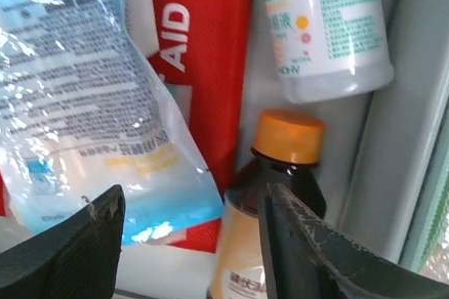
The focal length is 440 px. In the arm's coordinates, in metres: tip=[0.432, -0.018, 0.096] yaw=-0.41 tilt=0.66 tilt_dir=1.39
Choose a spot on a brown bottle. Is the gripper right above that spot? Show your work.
Brown bottle: at (287, 144)
Going straight down, the gripper lands at: (227, 151)
Offset right in the image ≈ 0.028 m
Offset up in the image ≈ 0.009 m
Image right, in the arm's axes = (cos(yaw), sin(yaw)) = (cos(-0.41), sin(-0.41)) = (0.917, -0.399)
Image up, in the arm's axes = (-sin(yaw), cos(yaw)) = (0.399, 0.917)
Move = offset right × image right + offset up × image up = 0.028 × (0.917, -0.399) + 0.009 × (0.399, 0.917) = (0.029, -0.003) m
Target = tip + move = (0.432, -0.018) + (0.029, -0.003) = (0.461, -0.021) m
Length of the move = √(0.029² + (-0.003)²) = 0.029 m
Lined up (within 0.02 m)? 0.029 ≥ 0.02, so no
